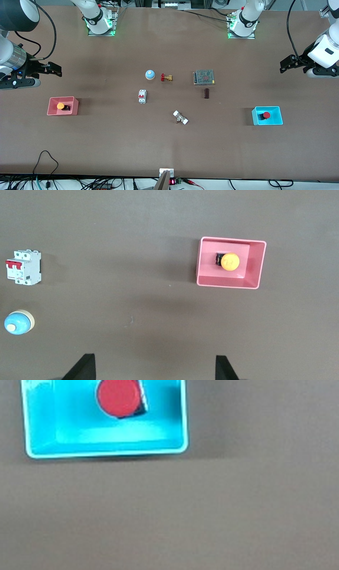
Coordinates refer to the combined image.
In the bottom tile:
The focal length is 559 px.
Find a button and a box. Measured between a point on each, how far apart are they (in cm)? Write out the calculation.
Button: at (118, 395), depth ≈ 48.1 cm
Box: at (56, 415), depth ≈ 55.7 cm
Difference in the image plane ≈ 7.3 cm
Depth difference = 55.7 − 48.1 = 7.6 cm
Straight-line distance = √(difference in the image plane² + depth difference²) = √(7.3² + 7.6²) = 10.5 cm
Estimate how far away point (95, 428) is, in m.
0.561
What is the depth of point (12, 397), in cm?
55.8
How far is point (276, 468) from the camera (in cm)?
56.3
